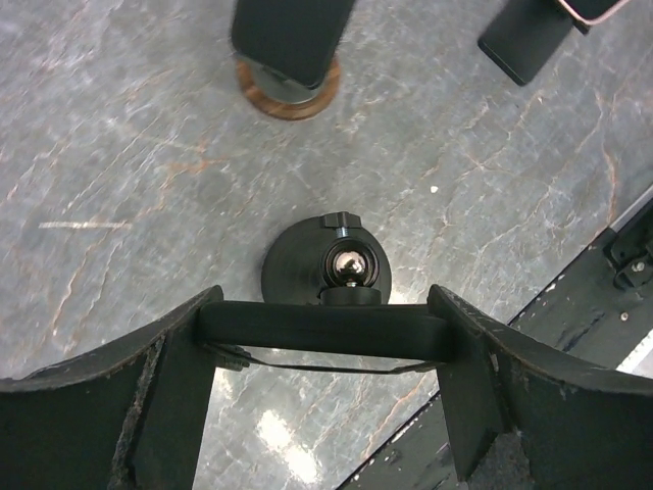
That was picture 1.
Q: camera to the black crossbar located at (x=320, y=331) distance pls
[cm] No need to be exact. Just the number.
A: 11
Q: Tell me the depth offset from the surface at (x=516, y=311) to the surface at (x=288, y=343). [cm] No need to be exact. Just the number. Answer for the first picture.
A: -28
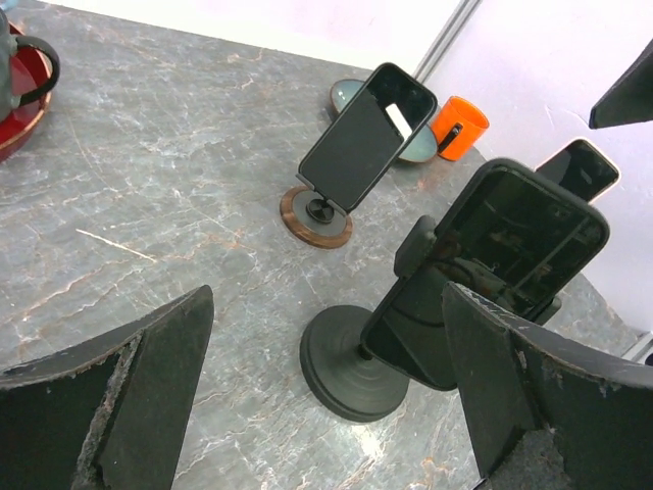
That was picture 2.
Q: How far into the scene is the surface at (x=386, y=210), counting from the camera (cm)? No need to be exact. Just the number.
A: 56
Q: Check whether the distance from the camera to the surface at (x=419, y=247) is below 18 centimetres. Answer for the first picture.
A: no
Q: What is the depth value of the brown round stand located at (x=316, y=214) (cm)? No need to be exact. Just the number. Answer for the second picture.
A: 47
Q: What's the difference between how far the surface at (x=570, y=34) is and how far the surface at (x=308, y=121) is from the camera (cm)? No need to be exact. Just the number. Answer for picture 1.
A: 6
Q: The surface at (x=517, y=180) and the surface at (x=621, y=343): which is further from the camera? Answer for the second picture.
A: surface at (x=621, y=343)
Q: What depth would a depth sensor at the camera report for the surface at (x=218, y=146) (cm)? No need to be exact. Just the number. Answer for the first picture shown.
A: 35
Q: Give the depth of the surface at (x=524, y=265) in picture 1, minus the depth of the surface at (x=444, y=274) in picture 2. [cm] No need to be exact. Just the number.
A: 17
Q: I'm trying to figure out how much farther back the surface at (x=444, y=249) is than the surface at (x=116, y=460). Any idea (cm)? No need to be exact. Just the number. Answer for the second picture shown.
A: 14
